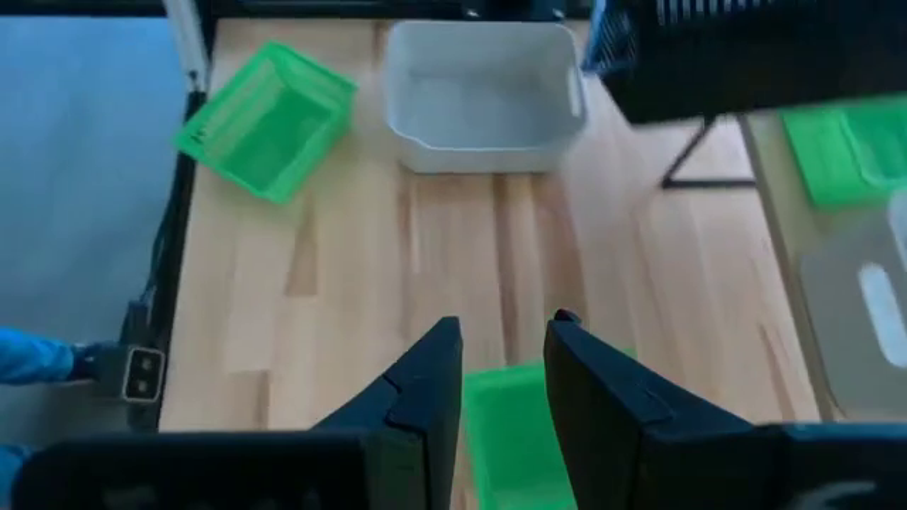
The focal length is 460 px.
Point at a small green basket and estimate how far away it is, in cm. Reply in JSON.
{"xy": [260, 135], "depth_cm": 50.8}
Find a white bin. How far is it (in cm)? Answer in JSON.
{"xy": [483, 85], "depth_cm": 55.0}
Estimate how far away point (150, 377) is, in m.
0.40
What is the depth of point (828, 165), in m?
0.33
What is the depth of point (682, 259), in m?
0.50
